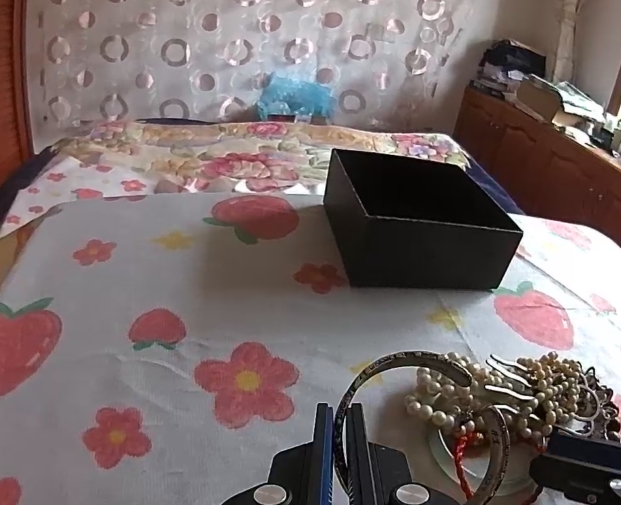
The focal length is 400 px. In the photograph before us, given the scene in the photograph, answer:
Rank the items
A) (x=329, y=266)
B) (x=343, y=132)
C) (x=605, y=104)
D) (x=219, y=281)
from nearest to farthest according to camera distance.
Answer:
(x=219, y=281)
(x=329, y=266)
(x=343, y=132)
(x=605, y=104)

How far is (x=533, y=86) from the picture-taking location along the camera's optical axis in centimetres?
162.6

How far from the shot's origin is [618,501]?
0.100 m

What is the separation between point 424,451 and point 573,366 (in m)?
0.115

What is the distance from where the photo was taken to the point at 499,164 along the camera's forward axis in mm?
1916

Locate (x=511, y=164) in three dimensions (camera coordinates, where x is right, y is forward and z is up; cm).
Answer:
(99.7, 182.4, 47.8)

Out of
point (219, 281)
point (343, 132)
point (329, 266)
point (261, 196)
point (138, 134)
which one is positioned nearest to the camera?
point (219, 281)

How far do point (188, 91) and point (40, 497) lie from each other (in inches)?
82.15

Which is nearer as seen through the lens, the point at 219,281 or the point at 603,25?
the point at 219,281

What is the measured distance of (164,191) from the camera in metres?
0.927

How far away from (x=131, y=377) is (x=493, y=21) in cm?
253.0

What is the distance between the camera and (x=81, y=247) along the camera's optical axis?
0.941 feet

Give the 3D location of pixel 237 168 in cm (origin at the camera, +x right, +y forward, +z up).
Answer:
(-21.1, 113.5, 24.6)

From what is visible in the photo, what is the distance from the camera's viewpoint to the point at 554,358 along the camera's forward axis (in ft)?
0.691

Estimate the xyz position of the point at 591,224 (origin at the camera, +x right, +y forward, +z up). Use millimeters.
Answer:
(1121, 1333, 158)

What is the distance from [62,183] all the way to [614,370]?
1080 mm

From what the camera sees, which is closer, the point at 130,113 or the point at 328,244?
the point at 328,244

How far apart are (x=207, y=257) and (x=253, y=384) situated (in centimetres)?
12.0

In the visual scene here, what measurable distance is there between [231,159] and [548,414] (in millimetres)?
1144

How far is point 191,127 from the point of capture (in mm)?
1348

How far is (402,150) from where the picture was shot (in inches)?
55.97

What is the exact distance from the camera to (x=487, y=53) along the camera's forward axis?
2.005 metres

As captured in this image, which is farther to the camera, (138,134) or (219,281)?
(138,134)
